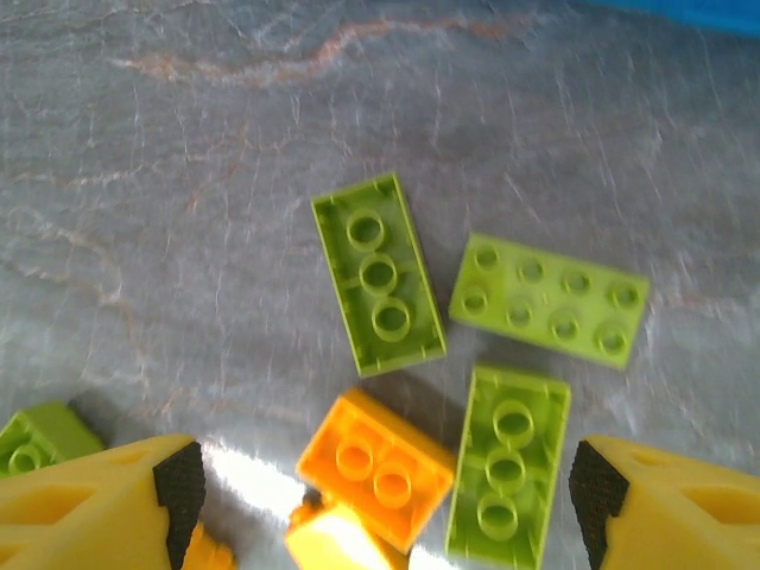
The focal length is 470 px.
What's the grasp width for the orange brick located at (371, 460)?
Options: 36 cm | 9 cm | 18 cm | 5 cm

5 cm

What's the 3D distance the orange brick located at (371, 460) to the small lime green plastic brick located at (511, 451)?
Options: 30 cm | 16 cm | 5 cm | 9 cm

5 cm

